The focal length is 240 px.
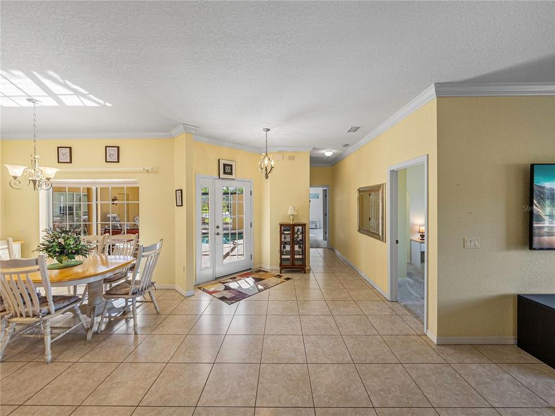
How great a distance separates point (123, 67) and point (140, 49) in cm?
41

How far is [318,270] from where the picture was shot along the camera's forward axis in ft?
18.5

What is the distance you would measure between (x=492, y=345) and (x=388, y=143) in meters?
2.86

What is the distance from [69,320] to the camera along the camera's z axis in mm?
3239

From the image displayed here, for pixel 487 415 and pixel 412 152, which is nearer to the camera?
pixel 487 415

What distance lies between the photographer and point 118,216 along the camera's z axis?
461 cm

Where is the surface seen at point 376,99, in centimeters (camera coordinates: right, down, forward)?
(122, -134, 297)

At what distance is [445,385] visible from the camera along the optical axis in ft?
6.79

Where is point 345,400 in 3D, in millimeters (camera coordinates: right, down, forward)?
(538, 1525, 1910)

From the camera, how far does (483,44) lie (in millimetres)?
1957

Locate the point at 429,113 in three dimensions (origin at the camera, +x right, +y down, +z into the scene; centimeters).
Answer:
(175, -109, 278)

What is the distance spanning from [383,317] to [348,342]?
0.87 m

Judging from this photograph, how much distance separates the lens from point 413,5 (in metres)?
1.57

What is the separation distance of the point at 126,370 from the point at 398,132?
169 inches

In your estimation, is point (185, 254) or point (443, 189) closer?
point (443, 189)

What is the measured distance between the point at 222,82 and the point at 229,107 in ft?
2.23

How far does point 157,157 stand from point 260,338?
3530 mm

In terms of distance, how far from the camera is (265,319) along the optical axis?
10.7 ft

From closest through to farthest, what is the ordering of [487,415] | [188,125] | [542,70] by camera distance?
[487,415] < [542,70] < [188,125]

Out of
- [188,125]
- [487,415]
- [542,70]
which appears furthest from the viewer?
[188,125]

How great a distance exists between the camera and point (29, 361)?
7.90ft

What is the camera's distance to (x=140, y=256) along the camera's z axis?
9.59 feet

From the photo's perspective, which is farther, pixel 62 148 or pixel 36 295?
pixel 62 148
